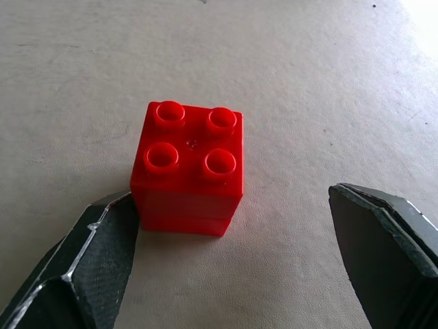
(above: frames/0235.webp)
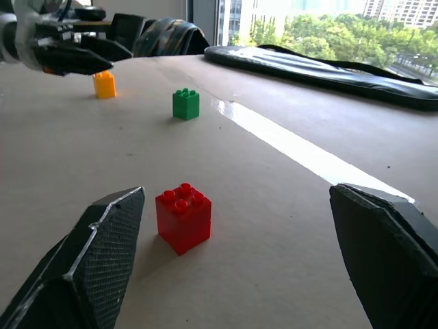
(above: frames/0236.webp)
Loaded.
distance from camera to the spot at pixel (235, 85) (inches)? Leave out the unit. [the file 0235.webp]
5.7
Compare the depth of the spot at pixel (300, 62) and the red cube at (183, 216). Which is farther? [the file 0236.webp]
spot at pixel (300, 62)
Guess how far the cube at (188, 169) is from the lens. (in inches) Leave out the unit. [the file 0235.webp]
3.1
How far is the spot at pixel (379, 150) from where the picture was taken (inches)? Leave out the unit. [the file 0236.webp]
14.0
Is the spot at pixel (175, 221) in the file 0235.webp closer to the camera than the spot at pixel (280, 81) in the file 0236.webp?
Yes.
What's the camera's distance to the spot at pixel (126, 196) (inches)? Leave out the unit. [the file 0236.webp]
3.5
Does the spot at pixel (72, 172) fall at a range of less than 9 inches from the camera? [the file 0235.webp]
Yes.
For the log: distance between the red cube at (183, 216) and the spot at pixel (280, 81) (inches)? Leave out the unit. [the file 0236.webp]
22.2
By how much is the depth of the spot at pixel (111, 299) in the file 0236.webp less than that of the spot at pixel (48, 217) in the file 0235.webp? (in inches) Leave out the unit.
1.0
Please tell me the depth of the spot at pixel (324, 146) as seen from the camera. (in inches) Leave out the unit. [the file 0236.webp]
14.3
